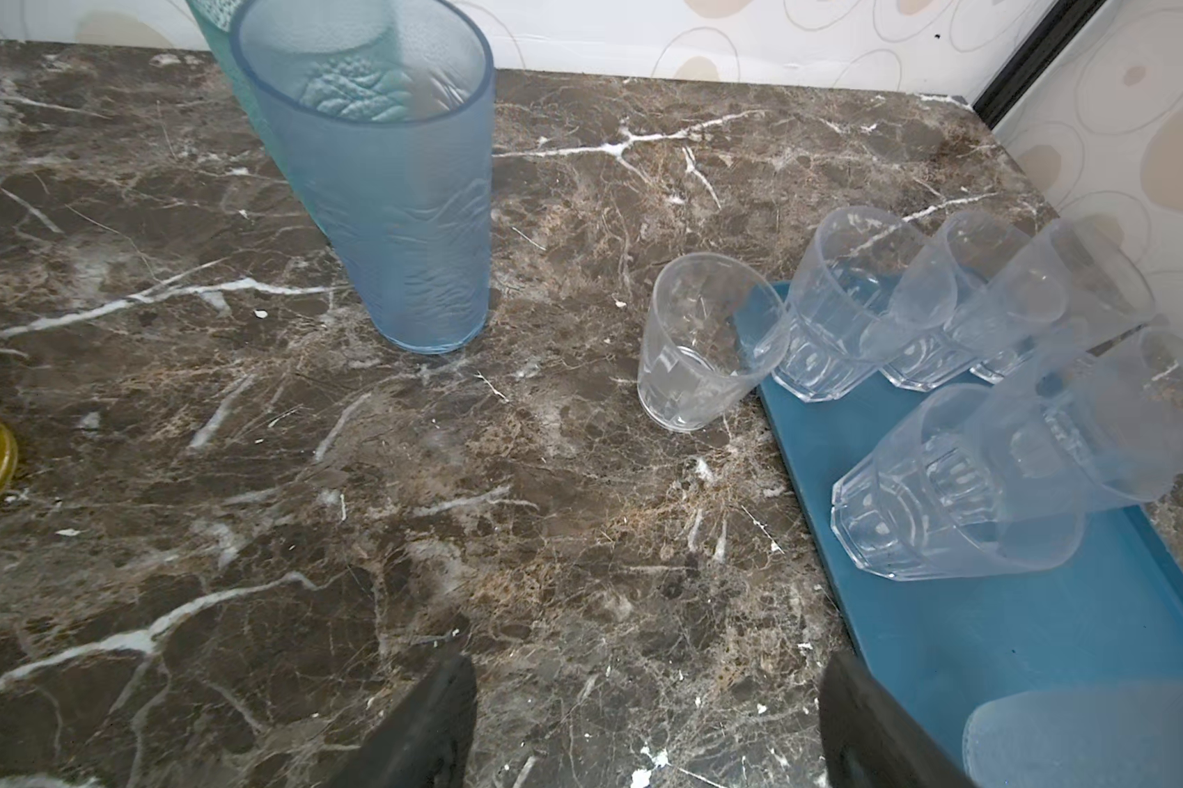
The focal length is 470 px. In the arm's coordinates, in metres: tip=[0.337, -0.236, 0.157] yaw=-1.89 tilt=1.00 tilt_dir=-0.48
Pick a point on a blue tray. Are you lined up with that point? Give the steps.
Blue tray: at (1102, 619)
Spot straight below the gripper: (565, 689)
Offset right in the image: about 0.339 m
Offset up in the image: about 0.037 m
Image right, in the arm's axes = (cos(yaw), sin(yaw)) = (cos(-1.89), sin(-1.89)) = (-0.314, -0.949)
Image up, in the arm's axes = (-sin(yaw), cos(yaw)) = (0.949, -0.314)
Move = offset right * image right + offset up * image up = 0.339 * (-0.314, -0.949) + 0.037 * (0.949, -0.314) = (-0.071, -0.333) m
Target = tip + move = (0.337, -0.236) + (-0.071, -0.333) = (0.266, -0.569) m
Length of the move = sqrt((-0.071)^2 + (-0.333)^2) = 0.340 m
Lined up (within 0.02 m)? 0.340 >= 0.02, so no
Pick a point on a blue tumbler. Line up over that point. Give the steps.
Blue tumbler: at (373, 76)
Spot straight below the gripper: (565, 689)
Offset right in the image: about -0.116 m
Offset up in the image: about 0.223 m
Image right, in the arm's axes = (cos(yaw), sin(yaw)) = (cos(-1.89), sin(-1.89)) = (-0.314, -0.949)
Image up, in the arm's axes = (-sin(yaw), cos(yaw)) = (0.949, -0.314)
Move = offset right * image right + offset up * image up = -0.116 * (-0.314, -0.949) + 0.223 * (0.949, -0.314) = (0.248, 0.040) m
Target = tip + move = (0.337, -0.236) + (0.248, 0.040) = (0.585, -0.196) m
Length of the move = sqrt(0.248^2 + 0.040^2) = 0.251 m
Lined up already (within 0.02 m)? 0.251 >= 0.02, so no
